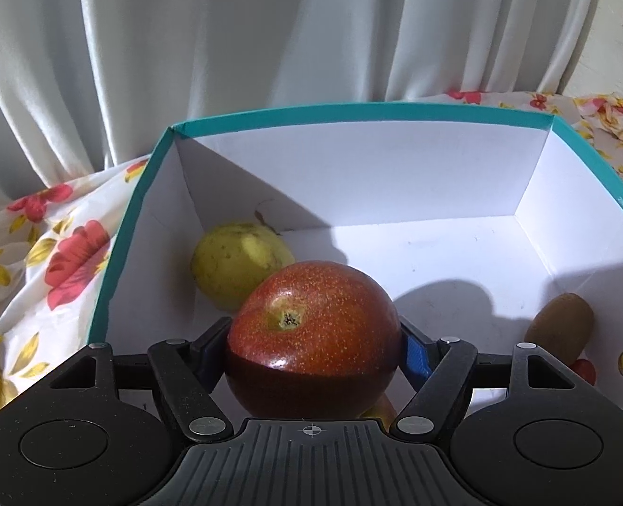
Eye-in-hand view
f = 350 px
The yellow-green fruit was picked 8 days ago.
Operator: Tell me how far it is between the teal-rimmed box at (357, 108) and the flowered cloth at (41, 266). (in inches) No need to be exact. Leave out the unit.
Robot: 12
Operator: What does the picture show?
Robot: A black gripper holds a round reddish-brown fruit over a white box with other fruit-like items in it.
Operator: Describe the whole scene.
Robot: A black two-fingered gripper holds a shiny, speckled reddish fruit at a white box with teal edges. A yellow-green fruit and a brown oval item are also in the box. The box rests on a floral cloth, with a pale curtain behind it.
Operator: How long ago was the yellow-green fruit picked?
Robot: 8 days ago
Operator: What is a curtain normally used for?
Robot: It is used to block light or give privacy.
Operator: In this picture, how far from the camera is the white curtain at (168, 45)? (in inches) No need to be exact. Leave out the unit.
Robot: 11
